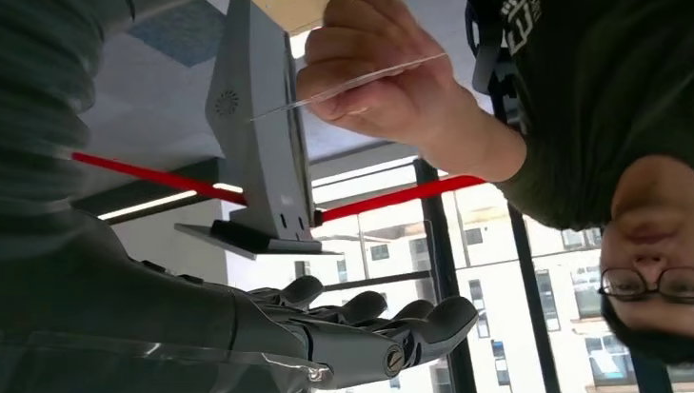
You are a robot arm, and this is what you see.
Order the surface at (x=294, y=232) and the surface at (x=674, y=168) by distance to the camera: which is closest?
Of the two, the surface at (x=294, y=232) and the surface at (x=674, y=168), the one nearest the camera is the surface at (x=674, y=168).
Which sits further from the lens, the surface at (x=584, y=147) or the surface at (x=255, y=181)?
Comparing how far the surface at (x=255, y=181) and the surface at (x=584, y=147) are from the camera, the farther is the surface at (x=255, y=181).
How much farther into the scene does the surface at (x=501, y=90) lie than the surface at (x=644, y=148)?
The depth of the surface at (x=501, y=90) minus the depth of the surface at (x=644, y=148) comes out to 41.5 cm.
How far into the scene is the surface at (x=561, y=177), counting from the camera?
The camera depth at the surface at (x=561, y=177) is 65.9 cm.
